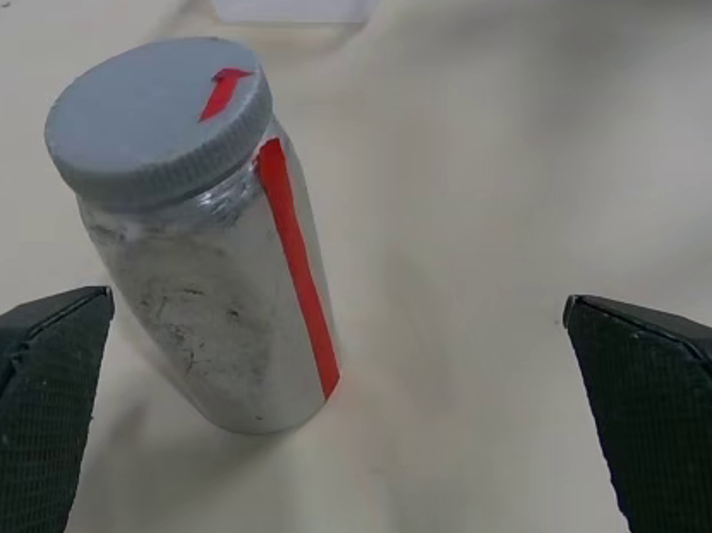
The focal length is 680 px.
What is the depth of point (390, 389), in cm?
19.9
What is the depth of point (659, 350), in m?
0.08
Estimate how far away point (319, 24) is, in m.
0.35
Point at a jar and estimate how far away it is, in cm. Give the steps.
Position in the image: (227, 304)
Edge pixels: (112, 278), (307, 201)
Size in pixels = sqrt((307 - 112)**2 + (278 - 201)**2) = 210 px
Real size ~ 4.6 cm
Depth = focal length * real size / size in pixels = 680 * 4.6 / 210 = 14.9 cm
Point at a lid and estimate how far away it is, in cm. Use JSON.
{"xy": [156, 120], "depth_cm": 13.0}
